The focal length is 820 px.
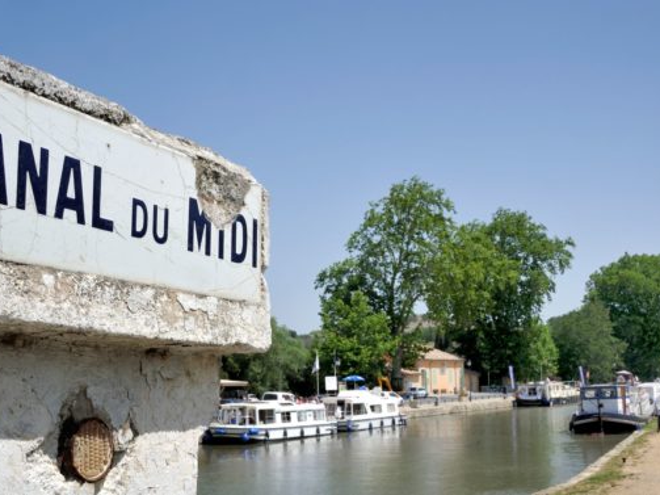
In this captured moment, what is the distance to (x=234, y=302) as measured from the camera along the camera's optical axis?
124 inches

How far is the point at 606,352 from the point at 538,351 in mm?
9848

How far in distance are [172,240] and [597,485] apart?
15.1m

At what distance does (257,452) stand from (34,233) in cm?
2823

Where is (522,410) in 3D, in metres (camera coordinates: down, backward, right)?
(11.47, -58.69, 13.58)

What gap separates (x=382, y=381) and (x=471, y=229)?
758 inches

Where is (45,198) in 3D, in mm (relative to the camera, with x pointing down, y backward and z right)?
(-143, -2394, -839)

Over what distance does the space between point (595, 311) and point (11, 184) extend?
268ft

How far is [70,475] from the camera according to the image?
2.57m

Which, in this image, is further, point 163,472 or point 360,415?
point 360,415

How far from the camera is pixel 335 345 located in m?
47.8

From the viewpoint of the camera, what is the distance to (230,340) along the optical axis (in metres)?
3.08

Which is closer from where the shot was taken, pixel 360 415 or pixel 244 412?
pixel 244 412

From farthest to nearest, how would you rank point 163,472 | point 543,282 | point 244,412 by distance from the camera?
point 543,282 → point 244,412 → point 163,472

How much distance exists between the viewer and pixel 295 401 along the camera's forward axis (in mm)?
39841

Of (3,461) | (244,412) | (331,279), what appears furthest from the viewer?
(331,279)

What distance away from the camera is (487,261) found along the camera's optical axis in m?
60.3

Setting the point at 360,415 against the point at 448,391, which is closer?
the point at 360,415

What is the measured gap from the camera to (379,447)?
104 ft

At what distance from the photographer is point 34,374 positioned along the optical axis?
8.18 feet

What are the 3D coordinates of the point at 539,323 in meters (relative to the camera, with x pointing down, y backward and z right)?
(6.24, -68.35, 17.20)

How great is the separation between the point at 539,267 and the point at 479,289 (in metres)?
11.8

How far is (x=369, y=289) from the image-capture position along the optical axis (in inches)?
2104
